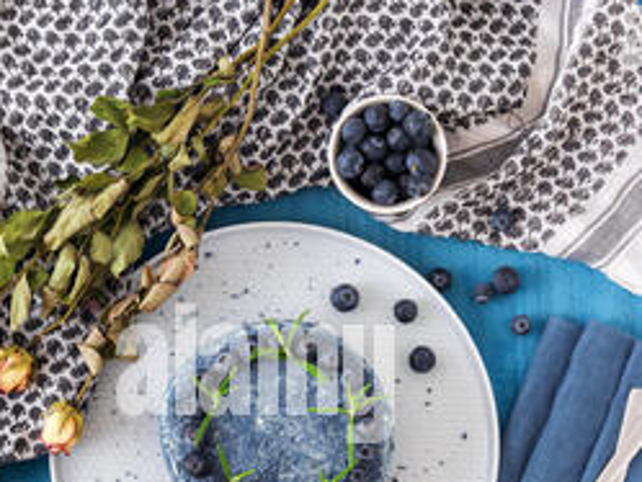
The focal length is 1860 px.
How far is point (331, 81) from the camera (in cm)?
105.8
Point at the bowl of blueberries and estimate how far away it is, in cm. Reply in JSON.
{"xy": [388, 153], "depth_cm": 101.9}
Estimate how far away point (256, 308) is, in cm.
106.8
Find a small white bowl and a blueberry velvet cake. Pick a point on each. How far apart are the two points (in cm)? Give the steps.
Small white bowl: at (357, 194), depth ≈ 101.7 cm
Blueberry velvet cake: at (277, 434), depth ≈ 102.6 cm
Offset in the image plane ≈ 13.8 cm
Depth offset = 102.6 - 101.7 = 0.9 cm
Total distance = √(offset in the image plane² + depth offset²) = √(13.8² + 0.9²) = 13.8 cm
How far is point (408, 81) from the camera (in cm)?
103.3
